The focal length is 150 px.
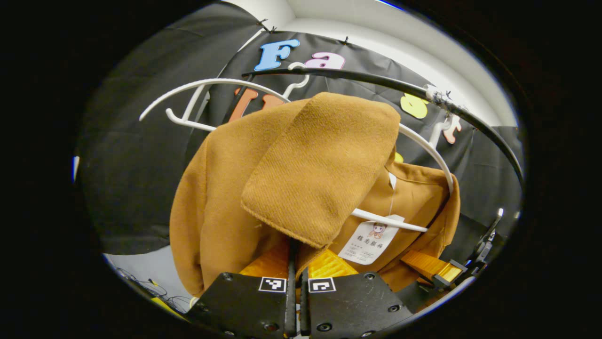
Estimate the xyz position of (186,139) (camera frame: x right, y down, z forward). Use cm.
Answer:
(-62.3, -20.8, 64.0)

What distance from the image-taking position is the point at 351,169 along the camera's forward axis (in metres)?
0.070

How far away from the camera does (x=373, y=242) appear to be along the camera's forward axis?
140 mm

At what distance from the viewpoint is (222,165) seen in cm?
7.8

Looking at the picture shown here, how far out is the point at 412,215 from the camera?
0.138 meters

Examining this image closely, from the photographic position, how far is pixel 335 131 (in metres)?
0.074

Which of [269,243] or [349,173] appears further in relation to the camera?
[269,243]

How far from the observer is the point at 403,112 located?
52.0 centimetres

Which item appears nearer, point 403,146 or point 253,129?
point 253,129

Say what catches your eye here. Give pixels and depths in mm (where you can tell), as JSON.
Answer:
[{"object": "brown coat", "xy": [225, 188], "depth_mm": 78}, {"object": "black rail", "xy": [376, 81], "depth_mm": 132}, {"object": "white hanger", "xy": [425, 146]}, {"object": "paper tag", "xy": [372, 241], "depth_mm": 140}]

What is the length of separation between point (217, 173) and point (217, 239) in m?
0.052

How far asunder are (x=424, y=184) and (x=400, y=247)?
0.097m

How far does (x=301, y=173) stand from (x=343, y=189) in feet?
0.071

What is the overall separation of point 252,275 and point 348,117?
0.395ft

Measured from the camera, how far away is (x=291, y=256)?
0.304 ft

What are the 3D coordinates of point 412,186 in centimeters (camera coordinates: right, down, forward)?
(13.3, 1.9, 14.1)

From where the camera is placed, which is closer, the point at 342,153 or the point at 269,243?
the point at 342,153

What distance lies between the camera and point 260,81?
24.33 inches
